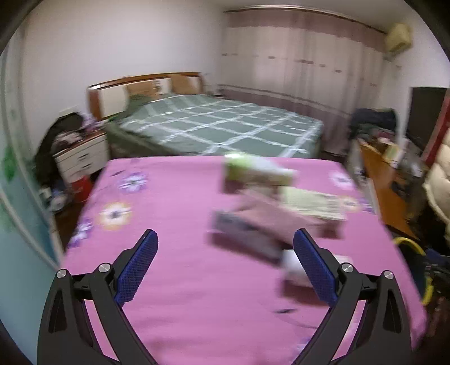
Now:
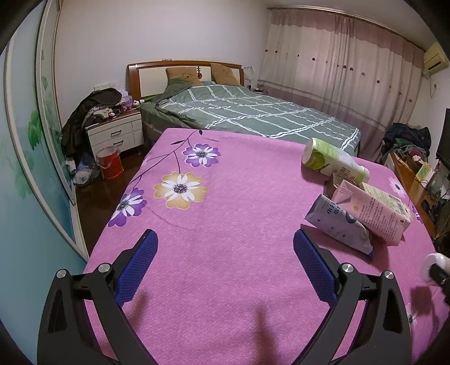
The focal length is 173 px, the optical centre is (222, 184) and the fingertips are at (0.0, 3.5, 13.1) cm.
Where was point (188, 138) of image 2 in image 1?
[126, 168]
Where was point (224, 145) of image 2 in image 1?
[153, 171]
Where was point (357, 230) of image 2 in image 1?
[256, 237]
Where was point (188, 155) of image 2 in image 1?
[124, 185]
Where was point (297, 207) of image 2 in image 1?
[206, 219]
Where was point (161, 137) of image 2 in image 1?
[106, 170]
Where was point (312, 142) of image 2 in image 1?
[227, 157]
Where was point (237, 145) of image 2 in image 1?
[163, 169]
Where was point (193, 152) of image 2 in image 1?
[127, 182]
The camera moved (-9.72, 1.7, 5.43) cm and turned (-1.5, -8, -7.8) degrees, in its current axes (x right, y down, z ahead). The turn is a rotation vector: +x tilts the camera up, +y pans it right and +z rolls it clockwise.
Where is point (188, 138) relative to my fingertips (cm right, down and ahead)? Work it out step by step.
Match in image 1: (126, 168)
Lens distortion: too large to triangulate
Estimated depth ≈ 32.7 cm
Right of the camera ≈ -6.8 cm
Down from the camera ≈ -9.0 cm
From the fingertips = (right, down, depth) − fingertips = (-6.8, -9.0, 32.7) − (0.0, 3.5, 13.1) = (-6.8, -12.5, 19.6) cm
Between the fingers? no
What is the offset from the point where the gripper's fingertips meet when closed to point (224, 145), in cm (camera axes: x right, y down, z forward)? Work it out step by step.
Match in image 1: (153, 171)
Lens distortion: too large to triangulate
Estimated depth ≈ 31.8 cm
Right of the camera ≈ 0.4 cm
Down from the camera ≈ -7.4 cm
From the fingertips = (right, down, depth) − fingertips = (0.4, -7.4, 31.8) − (0.0, 3.5, 13.1) = (0.4, -10.9, 18.7) cm
Between the fingers? no
